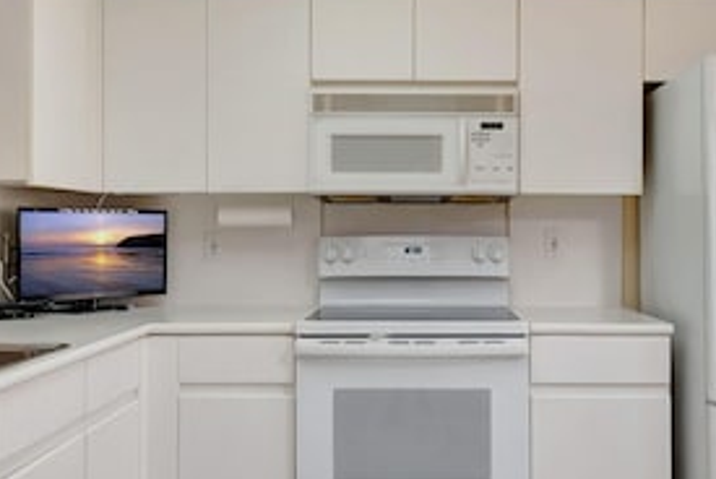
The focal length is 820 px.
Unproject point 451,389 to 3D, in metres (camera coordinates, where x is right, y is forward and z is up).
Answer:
(0.31, 2.64, -0.49)

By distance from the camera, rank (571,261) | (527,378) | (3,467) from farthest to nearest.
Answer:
(571,261)
(527,378)
(3,467)

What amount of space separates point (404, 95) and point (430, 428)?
1164 millimetres

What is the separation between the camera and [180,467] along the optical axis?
2753mm

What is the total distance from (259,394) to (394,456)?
0.49 meters

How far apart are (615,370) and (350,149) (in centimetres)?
120

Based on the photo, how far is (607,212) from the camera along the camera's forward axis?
3.20 metres

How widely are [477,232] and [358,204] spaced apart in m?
0.49

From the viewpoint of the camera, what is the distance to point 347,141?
293cm

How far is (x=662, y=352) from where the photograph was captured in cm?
261

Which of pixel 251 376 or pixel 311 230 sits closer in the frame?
pixel 251 376

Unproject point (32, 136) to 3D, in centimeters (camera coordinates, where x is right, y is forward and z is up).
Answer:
(-97, 256, 31)

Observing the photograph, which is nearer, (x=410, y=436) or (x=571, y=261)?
(x=410, y=436)

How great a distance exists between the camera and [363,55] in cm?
298

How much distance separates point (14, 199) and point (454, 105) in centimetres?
164

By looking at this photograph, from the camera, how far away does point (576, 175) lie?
2.92 meters

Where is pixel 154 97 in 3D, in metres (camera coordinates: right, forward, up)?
(-0.73, 3.07, 0.52)

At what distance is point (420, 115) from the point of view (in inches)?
114

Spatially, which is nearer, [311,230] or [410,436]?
[410,436]

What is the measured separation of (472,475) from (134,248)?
1534mm

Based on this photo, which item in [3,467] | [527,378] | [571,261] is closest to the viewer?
[3,467]

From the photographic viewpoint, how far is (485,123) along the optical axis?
2.88 m

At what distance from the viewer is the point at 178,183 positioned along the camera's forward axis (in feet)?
10.0
